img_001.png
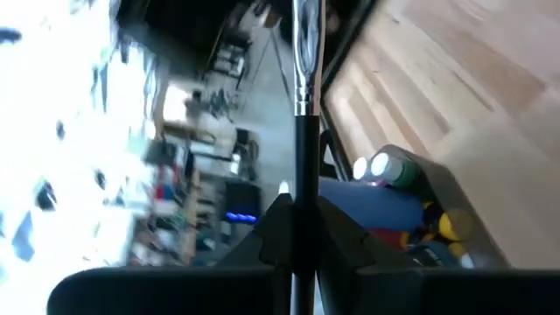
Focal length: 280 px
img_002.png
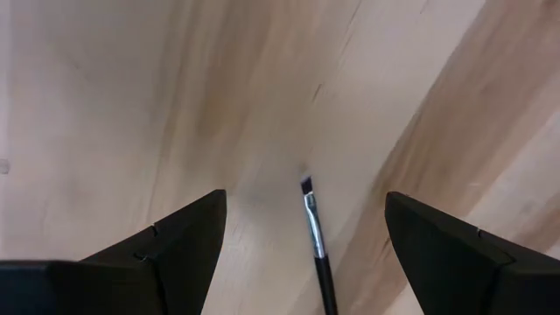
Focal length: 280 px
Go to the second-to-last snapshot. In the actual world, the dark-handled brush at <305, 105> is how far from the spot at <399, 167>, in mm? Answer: 248 mm.
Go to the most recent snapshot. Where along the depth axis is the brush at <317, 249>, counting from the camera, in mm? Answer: 122 mm.
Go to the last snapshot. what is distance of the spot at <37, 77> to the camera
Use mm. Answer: 95 mm.
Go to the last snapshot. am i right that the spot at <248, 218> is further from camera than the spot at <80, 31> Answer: Yes.
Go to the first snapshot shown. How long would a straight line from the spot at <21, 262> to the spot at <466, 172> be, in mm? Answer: 3988 mm.
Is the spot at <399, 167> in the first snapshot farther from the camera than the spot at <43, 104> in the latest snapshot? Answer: Yes.
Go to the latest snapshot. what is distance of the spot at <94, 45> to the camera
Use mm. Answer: 91 mm.
